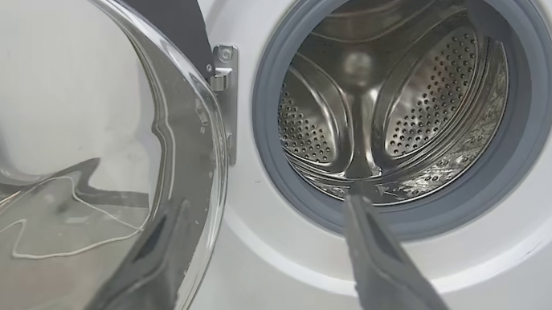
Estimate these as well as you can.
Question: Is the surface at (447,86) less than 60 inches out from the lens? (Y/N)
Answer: Y

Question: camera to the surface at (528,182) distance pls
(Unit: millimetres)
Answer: 487 millimetres

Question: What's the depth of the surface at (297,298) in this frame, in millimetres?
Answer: 557 millimetres

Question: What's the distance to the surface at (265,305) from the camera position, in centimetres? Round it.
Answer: 57 centimetres

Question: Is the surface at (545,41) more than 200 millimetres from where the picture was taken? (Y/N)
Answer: Y

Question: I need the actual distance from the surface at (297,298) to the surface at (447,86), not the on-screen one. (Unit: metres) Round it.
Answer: 0.54 metres

